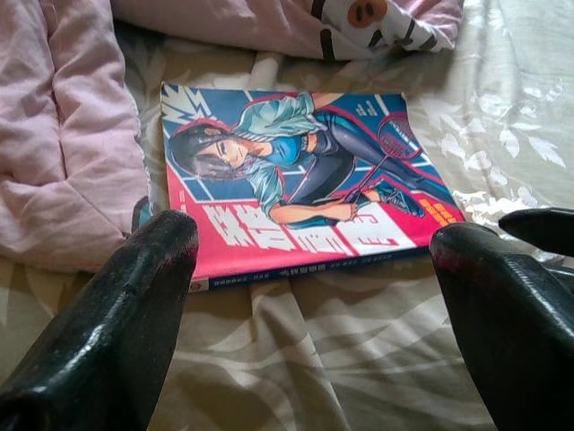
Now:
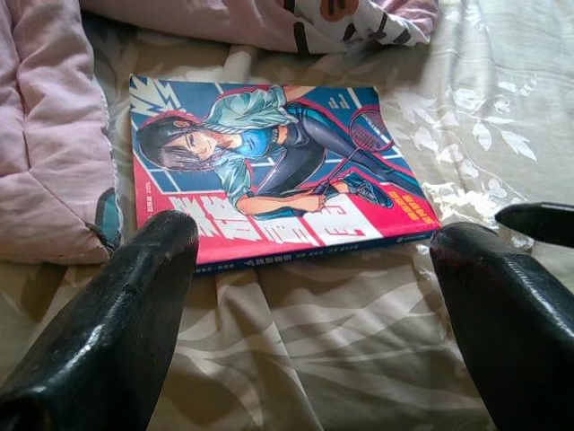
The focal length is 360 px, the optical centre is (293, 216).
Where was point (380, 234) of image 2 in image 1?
[414, 244]
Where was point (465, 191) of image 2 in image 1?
[496, 200]
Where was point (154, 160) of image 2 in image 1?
[187, 168]
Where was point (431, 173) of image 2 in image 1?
[460, 181]
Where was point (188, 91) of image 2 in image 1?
[218, 98]
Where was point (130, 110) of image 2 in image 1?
[161, 118]
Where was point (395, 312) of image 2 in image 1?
[429, 323]
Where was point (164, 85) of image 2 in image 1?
[195, 93]
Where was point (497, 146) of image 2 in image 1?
[525, 153]
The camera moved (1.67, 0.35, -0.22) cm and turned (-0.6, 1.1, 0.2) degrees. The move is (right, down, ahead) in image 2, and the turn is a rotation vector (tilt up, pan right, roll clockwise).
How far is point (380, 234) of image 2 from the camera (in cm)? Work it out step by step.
Same point in image 1: (414, 244)
Lens distortion: small
With the camera's turn undone = (414, 244) rotated by (0.6, -1.1, -0.2) degrees = (406, 240)
Parallax in x = 406 - 380 = 26 px
Pixels from centre = 406 - 293 = 113 px
Depth = (focal length * move right - pixels from centre * move ahead) / parallax = (360 * 1.67 - 113 * (-0.22)) / 26 = (601.2 - (-24.86)) / 26 = 626.06 / 26 = 24.1 cm
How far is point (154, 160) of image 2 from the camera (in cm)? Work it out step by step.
Same point in image 1: (187, 168)
Lens distortion: small
With the camera's turn undone = (187, 168) rotated by (0.6, -1.1, -0.2) degrees = (179, 164)
Parallax in x = 179 - 154 = 25 px
Pixels from centre = 179 - 293 = -114 px
Depth = (focal length * move right - pixels from centre * move ahead) / parallax = (360 * 1.67 - (-114) * (-0.22)) / 25 = (601.2 - 25.08) / 25 = 576.12 / 25 = 23.0 cm
